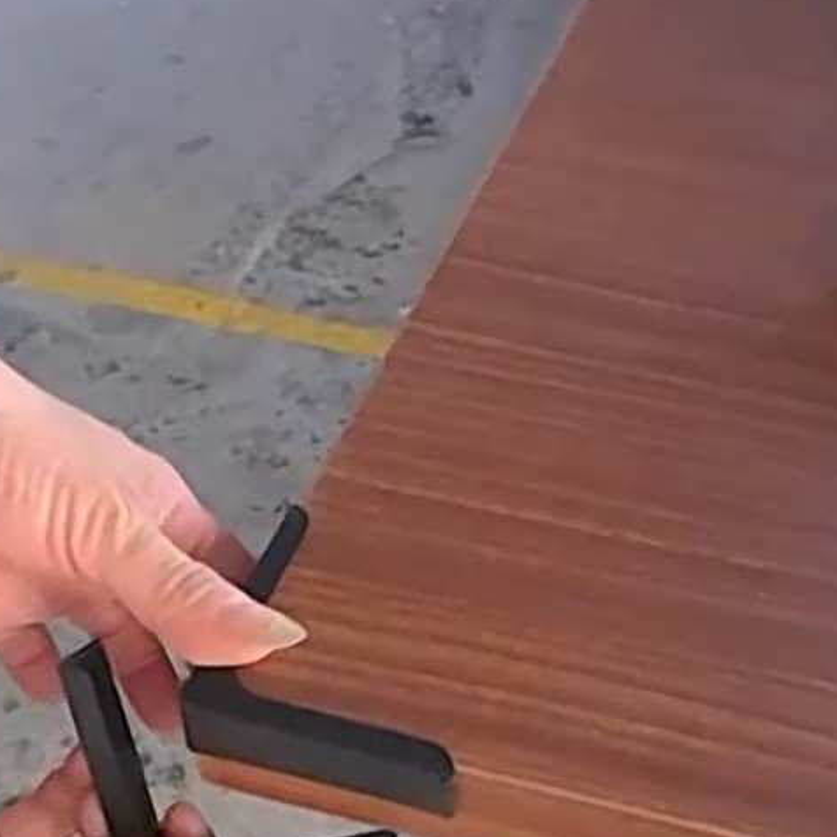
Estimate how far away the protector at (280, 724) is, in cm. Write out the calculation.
Edge pixels: (281, 520), (452, 813)
Actual size ≈ 8.3 cm
Apparent size = sqrt((452 - 281)^2 + (813 - 520)^2) = 339 px
Focal length ≈ 1130 px
Depth = focal length * actual size / apparent size = 1130 * 8.3 / 339 = 27.7 cm
